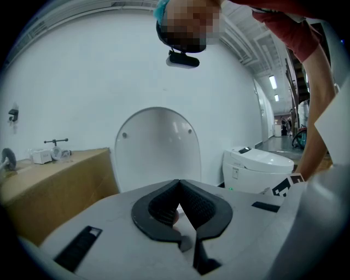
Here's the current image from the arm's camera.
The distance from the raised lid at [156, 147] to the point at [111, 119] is 36.1 cm.
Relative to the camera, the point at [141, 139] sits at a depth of 29.0 cm.
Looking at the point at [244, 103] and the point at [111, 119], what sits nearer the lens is the point at [111, 119].
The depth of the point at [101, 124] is 38.4 cm.
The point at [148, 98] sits 50.3 cm from the camera.
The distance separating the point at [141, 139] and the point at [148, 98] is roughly 35.3 cm.
